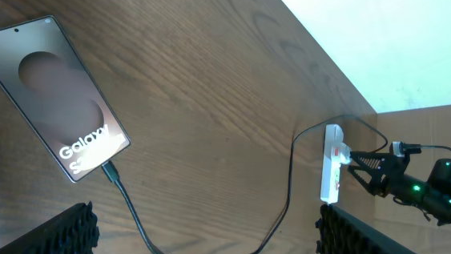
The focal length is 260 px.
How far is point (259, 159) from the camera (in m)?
0.508
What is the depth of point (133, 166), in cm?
32.9
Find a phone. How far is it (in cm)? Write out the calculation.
Location: (27, 54)
Opposite edges: (21, 112), (84, 67)
Apparent span = √((84 - 21)² + (112 - 67)²) = 77 px
True span ≈ 7.9 cm
Distance from the camera = focal length · true span / apparent span = 260 · 7.9 / 77 = 26.7 cm
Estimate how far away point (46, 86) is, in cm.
27.0
